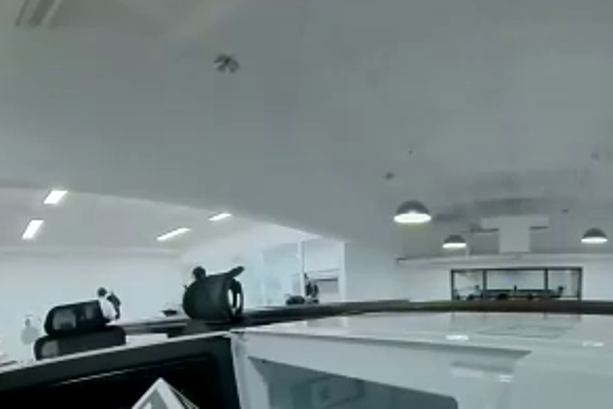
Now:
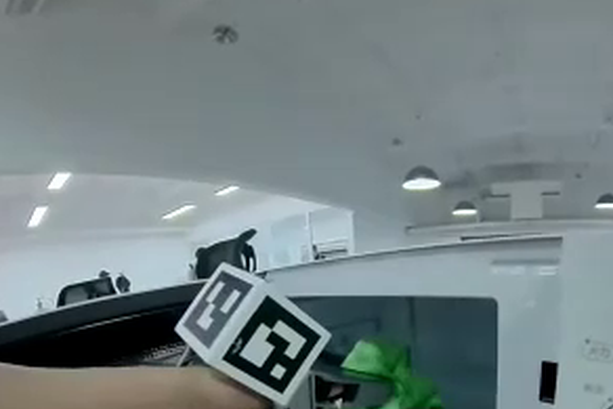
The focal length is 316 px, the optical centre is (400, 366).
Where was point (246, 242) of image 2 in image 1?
[234, 278]
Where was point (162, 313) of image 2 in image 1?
[144, 371]
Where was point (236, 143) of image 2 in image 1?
[232, 171]
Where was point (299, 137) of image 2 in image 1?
[294, 168]
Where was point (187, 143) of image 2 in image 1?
[184, 168]
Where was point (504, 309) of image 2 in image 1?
out of view
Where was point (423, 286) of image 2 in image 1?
[388, 376]
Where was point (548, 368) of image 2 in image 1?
out of view
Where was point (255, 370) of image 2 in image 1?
moved
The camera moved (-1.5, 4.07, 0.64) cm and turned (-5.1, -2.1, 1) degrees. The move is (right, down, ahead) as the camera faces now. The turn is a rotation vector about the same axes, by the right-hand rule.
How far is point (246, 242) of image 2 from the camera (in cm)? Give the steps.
Same point in image 1: (234, 278)
Lens distortion: too large to triangulate
Estimated depth ~ 93.0 cm
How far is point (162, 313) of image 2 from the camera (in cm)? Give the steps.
Same point in image 1: (144, 371)
Lens distortion: too large to triangulate
Estimated depth ~ 29.5 cm
